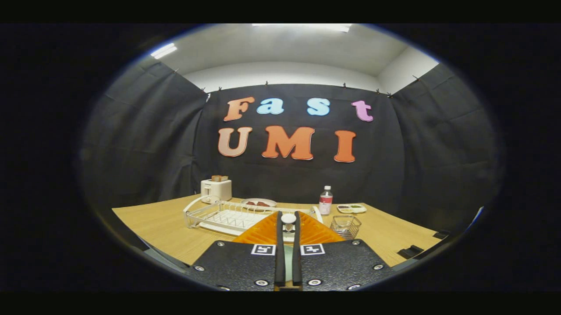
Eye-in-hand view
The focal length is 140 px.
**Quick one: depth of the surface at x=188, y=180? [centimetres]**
93.3

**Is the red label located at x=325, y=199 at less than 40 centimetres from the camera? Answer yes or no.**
No

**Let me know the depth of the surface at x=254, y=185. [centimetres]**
91.0

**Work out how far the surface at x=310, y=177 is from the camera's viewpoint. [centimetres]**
88.4

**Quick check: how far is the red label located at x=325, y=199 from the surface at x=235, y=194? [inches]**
23.6

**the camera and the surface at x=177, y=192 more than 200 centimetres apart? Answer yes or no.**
No

